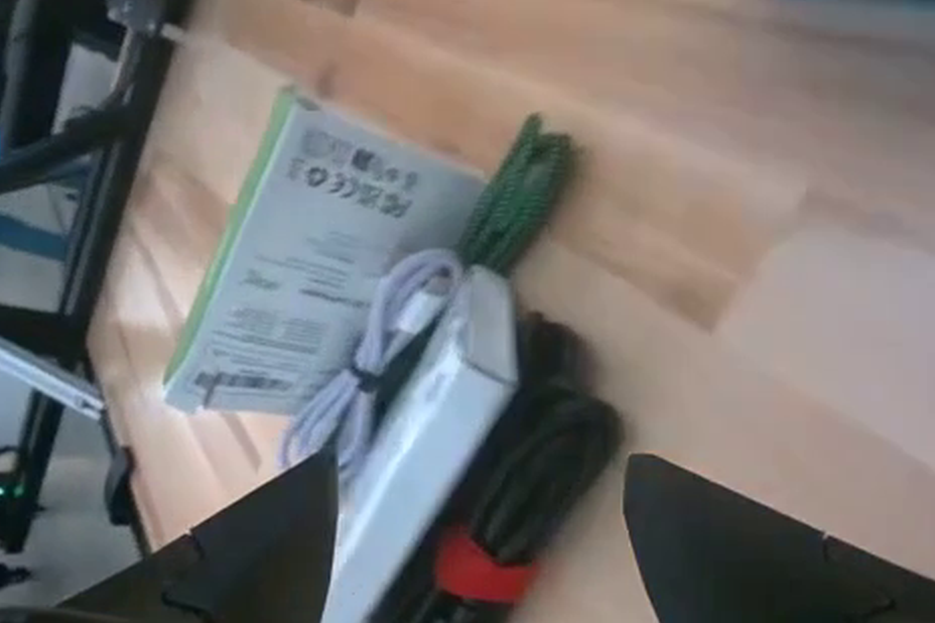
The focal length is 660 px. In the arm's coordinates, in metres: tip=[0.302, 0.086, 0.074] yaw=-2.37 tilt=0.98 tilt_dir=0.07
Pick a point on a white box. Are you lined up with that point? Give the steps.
White box: at (353, 200)
Where the gripper would land if it went straight down: (728, 487)
Gap right in the picture ≈ -0.090 m
Gap up in the picture ≈ 0.094 m
Picture right, in the arm's axes = (cos(yaw), sin(yaw)) = (cos(-2.37), sin(-2.37)) = (-0.717, -0.697)
Picture up, in the arm's axes = (-sin(yaw), cos(yaw)) = (0.697, -0.717)
Move = gap right × picture right + gap up × picture up = -0.090 × (-0.717, -0.697) + 0.094 × (0.697, -0.717) = (0.130, -0.005) m
Target = tip + move = (0.302, 0.086) + (0.130, -0.005) = (0.432, 0.081) m
Distance to move = √(0.130² + (-0.005)²) = 0.130 m
Lined up (within 0.02 m)? 0.130 ≥ 0.02, so no
